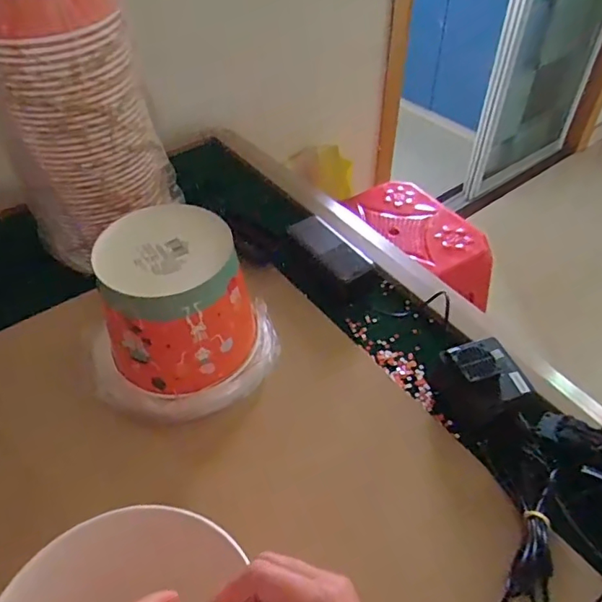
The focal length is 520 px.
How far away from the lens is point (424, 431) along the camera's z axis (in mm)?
522

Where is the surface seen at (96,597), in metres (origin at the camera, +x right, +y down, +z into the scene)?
(-0.132, 0.191, 0.336)

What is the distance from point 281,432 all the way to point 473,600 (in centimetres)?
21.5

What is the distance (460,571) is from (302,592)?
0.207 metres

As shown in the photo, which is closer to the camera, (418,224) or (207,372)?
(207,372)

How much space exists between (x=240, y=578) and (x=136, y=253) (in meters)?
0.312

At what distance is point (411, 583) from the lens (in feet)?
1.402

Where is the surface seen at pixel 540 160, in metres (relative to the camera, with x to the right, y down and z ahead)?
(1.215, -0.713, 2.645)

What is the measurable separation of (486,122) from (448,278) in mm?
1239

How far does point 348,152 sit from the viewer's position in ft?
4.797

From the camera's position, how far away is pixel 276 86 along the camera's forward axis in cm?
144.8

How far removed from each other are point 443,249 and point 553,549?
24.67 inches

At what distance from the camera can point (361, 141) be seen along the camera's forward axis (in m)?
1.433

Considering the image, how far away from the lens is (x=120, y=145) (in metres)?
0.597

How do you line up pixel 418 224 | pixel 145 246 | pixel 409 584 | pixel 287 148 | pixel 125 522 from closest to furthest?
pixel 125 522 → pixel 409 584 → pixel 145 246 → pixel 418 224 → pixel 287 148

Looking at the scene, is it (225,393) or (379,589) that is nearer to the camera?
(379,589)

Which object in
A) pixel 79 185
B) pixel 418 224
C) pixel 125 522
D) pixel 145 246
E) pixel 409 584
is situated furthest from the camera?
pixel 418 224

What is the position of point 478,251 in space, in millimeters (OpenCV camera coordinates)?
(332, -93, 976)

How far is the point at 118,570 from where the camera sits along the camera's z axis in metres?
0.347

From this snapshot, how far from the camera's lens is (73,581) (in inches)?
13.15

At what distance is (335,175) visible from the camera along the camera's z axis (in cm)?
121.5

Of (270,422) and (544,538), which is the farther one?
(270,422)

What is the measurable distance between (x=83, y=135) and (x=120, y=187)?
2.98 inches
